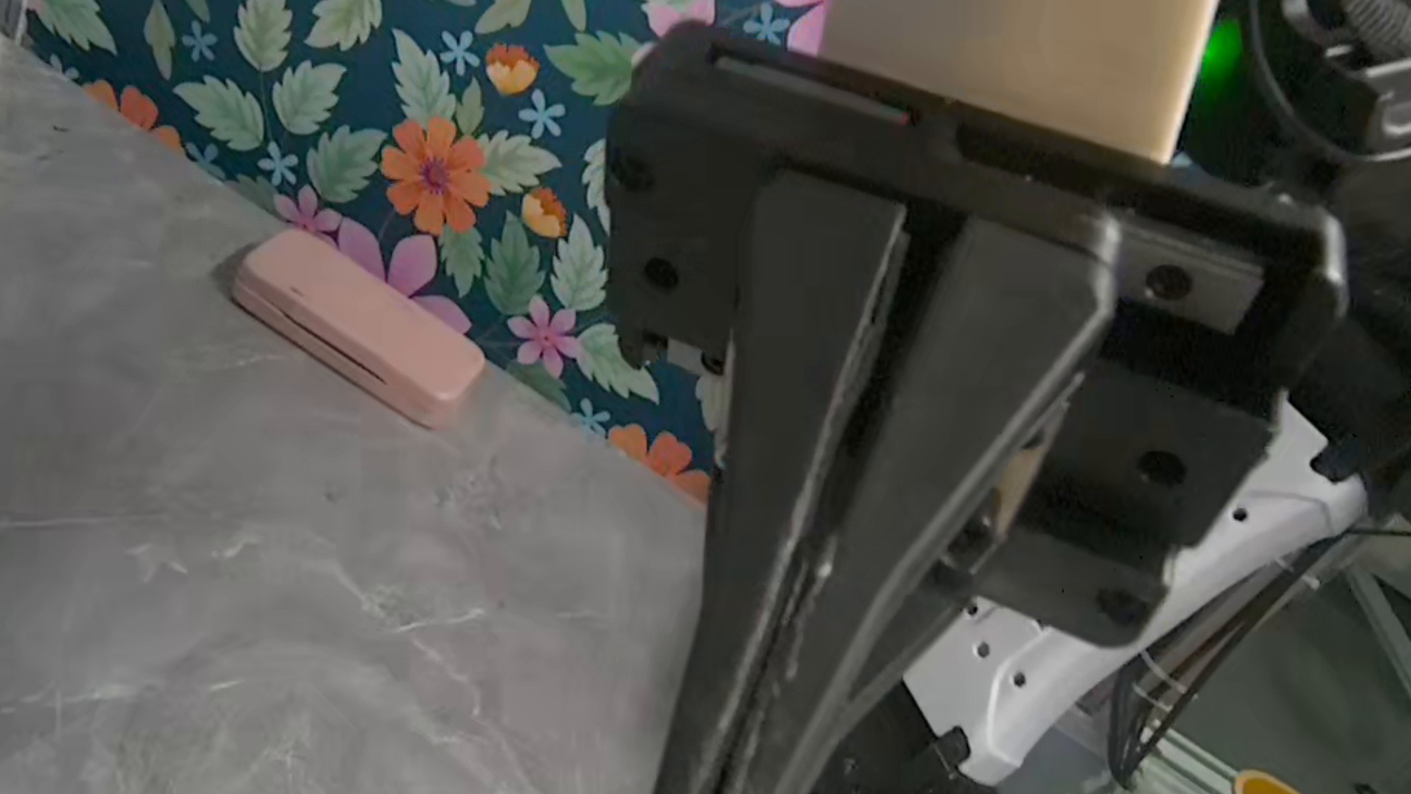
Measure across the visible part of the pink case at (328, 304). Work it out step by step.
Physical span ≈ 16.7 cm
Edge pixels: (248, 249), (465, 398)
Span in the image = √((465 - 248)² + (398 - 249)²) = 263 px
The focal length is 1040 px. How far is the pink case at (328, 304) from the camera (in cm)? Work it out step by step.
Depth = focal length × physical span / span in the image = 1040 × 16.7 / 263 = 66.0 cm
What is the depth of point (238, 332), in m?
0.66
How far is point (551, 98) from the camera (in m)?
0.75
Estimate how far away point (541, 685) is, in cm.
56.8
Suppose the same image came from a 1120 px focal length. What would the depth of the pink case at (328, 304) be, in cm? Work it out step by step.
Depth = focal length × physical span / span in the image = 1120 × 16.7 / 263 = 71.1 cm
